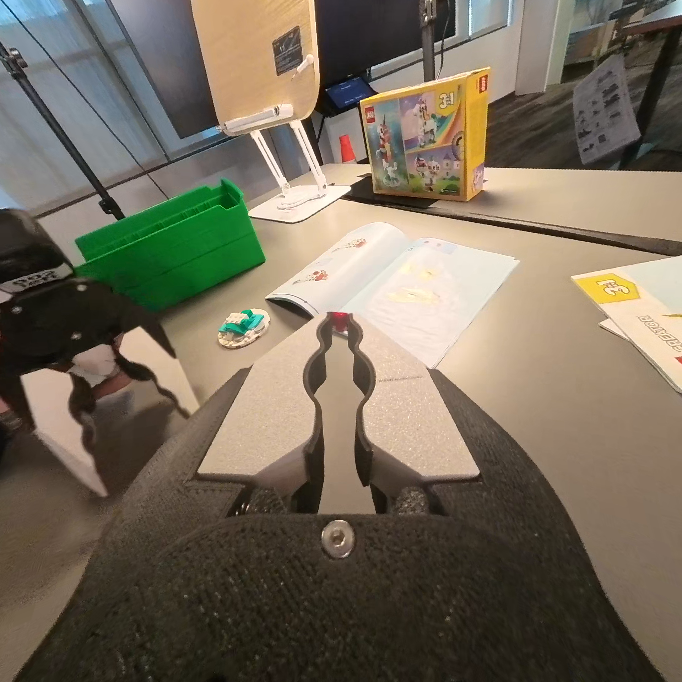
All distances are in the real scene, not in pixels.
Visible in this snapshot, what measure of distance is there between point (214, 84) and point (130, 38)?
903mm

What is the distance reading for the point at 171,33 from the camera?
109.6cm

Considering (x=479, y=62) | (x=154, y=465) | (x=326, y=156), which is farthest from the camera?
(x=479, y=62)

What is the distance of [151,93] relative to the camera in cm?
212.8

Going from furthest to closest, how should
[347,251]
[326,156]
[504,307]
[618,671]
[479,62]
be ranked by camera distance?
[479,62] → [326,156] → [347,251] → [504,307] → [618,671]

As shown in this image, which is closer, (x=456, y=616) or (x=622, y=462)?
(x=456, y=616)

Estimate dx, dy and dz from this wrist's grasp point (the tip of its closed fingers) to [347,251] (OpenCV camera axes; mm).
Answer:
(8, -98, 203)

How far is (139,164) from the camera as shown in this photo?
7.431ft

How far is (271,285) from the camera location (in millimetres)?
402

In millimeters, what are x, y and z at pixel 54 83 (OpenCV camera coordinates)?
(-1878, -1692, 1878)

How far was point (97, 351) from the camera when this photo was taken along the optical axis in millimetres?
237

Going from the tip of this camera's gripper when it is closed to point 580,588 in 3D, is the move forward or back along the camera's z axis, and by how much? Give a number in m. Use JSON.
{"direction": "back", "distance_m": 0.106}

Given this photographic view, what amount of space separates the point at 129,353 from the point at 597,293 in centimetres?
38.4

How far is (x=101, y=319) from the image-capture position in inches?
8.99

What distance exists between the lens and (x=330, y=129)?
2569mm

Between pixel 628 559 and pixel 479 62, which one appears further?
pixel 479 62

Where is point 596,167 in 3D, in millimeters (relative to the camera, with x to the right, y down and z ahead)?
(1676, -1137, 1874)

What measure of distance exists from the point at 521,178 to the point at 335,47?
153.6 centimetres

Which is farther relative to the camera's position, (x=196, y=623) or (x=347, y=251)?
(x=347, y=251)

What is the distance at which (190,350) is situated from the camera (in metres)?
0.339

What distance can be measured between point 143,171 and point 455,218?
2824 mm

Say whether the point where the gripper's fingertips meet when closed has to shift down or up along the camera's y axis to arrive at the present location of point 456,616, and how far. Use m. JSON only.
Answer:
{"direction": "down", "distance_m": 0.054}

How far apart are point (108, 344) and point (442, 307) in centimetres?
29.3

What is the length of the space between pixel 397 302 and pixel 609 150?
88.06 inches

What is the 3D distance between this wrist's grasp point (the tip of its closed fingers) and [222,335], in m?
0.230

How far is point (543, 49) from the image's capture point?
11.759 feet

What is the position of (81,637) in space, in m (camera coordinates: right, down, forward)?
(-0.039, 0.044, 0.043)
